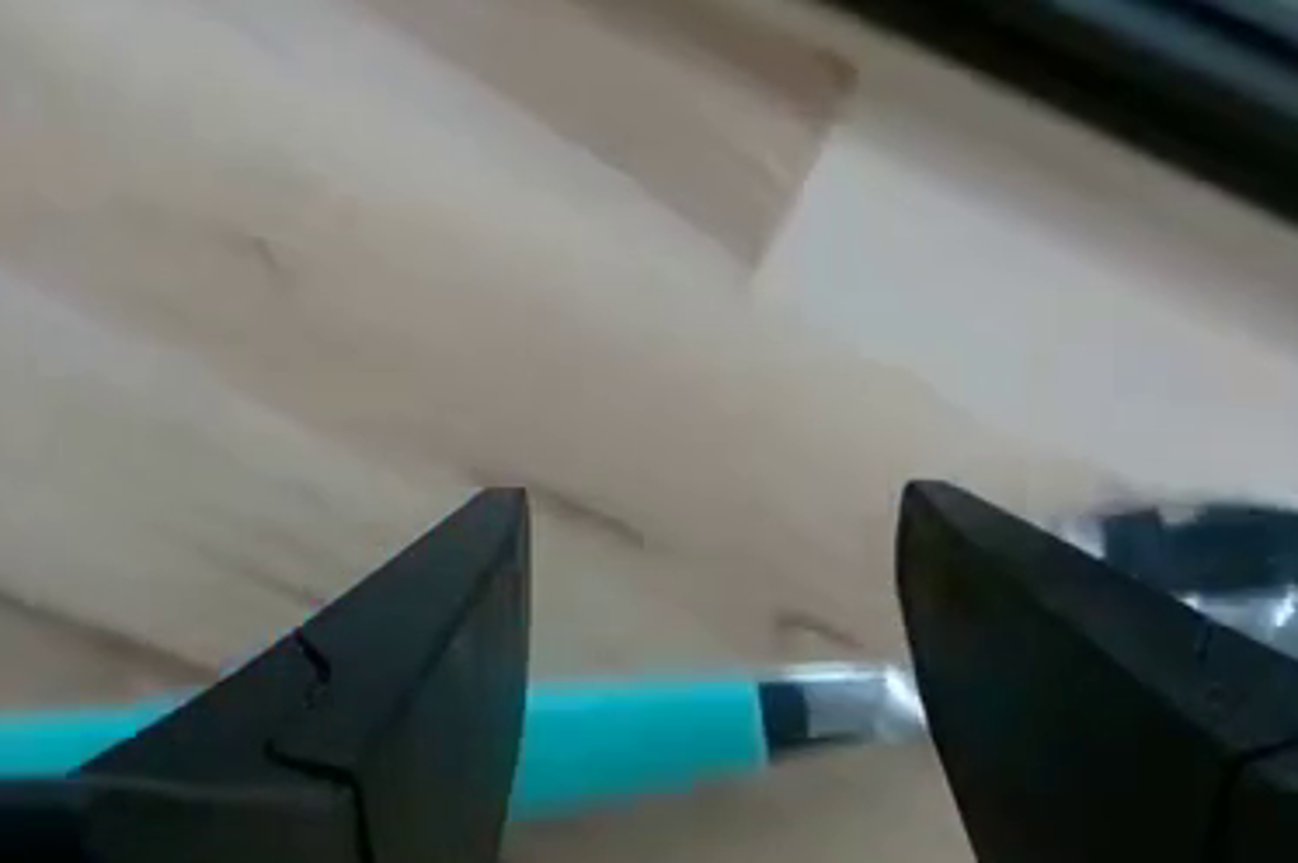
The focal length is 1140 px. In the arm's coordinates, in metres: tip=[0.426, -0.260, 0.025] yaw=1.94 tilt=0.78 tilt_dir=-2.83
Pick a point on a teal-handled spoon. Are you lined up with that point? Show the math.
Teal-handled spoon: pixel (638, 732)
Going straight down, the gripper lands at: (702, 614)
Gap right in the picture ≈ -0.009 m
Gap up in the picture ≈ -0.015 m
Picture right, in the arm's axes = (cos(yaw), sin(yaw)) = (cos(1.94), sin(1.94)) = (-0.361, 0.933)
Picture up, in the arm's axes = (-sin(yaw), cos(yaw)) = (-0.933, -0.361)
Move = gap right × picture right + gap up × picture up = -0.009 × (-0.361, 0.933) + (-0.015) × (-0.933, -0.361) = (0.017, -0.003) m
Goal = tip + move = (0.426, -0.260) + (0.017, -0.003) = (0.443, -0.263) m
Distance to move = √(0.017² + (-0.003)²) = 0.017 m
Lined up (within 0.02 m)? 0.017 < 0.02, so yes
